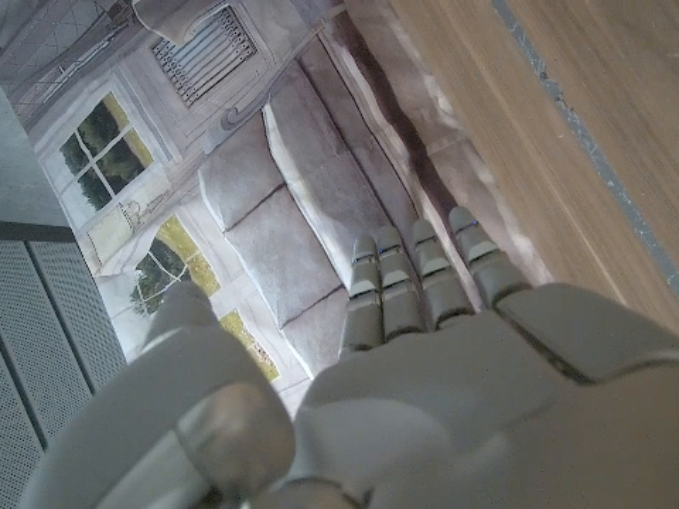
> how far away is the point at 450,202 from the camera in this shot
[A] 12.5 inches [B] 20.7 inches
[B]
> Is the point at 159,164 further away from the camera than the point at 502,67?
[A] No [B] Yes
[B]
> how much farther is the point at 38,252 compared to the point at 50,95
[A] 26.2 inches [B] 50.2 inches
[A]
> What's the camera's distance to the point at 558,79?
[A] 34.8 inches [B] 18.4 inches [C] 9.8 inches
[C]
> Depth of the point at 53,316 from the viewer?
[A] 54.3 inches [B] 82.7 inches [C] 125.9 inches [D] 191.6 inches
[A]
